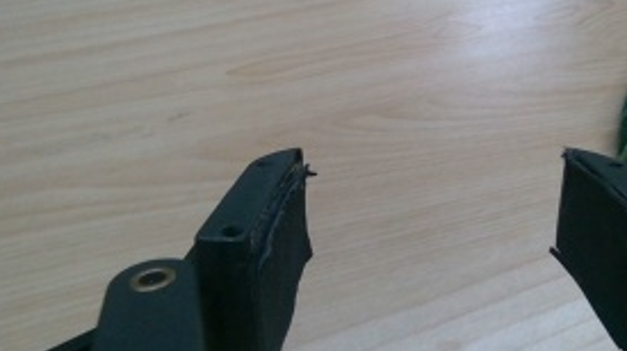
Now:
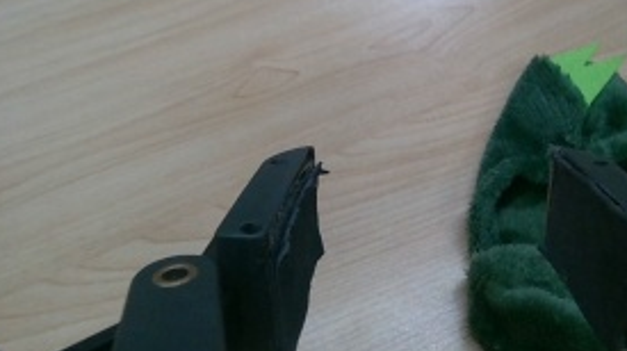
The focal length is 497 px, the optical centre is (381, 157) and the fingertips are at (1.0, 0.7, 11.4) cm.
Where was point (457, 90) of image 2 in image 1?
[603, 53]
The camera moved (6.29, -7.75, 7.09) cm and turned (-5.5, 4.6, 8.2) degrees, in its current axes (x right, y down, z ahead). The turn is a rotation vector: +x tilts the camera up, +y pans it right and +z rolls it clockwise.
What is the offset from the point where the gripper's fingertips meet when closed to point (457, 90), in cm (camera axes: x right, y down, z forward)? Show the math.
Same point in image 1: (603, 53)
Lens distortion: small
Corrected for the turn = (603, 53) rotated by (5.5, -4.6, -8.2) degrees = (542, -22)
Disparity in y = -22 - 90 = -112 px
Pixels from centre = -22 - 157 = -179 px
Depth = (focal length × move down - pixels from centre × move ahead) / disparity = (497 × (-7.75) - (-179) × 7.09) / (-112) = (-3851.75 - (-1269.11)) / (-112) = -2582.64 / (-112) = 23.1 cm
Right of the camera = (x - centre x) × depth / focal length = (457 - 381) × 23.1 / 497 = 3.5 cm
Down from the camera = (y - centre y) × depth / focal length = (90 - 157) × 23.1 / 497 = -3.1 cm
From the fingertips = (right, down, depth) - fingertips = (3.5, -3.1, 23.1) - (1.0, 0.7, 11.4) = (2.5, -3.8, 11.7) cm
Between the fingers? no
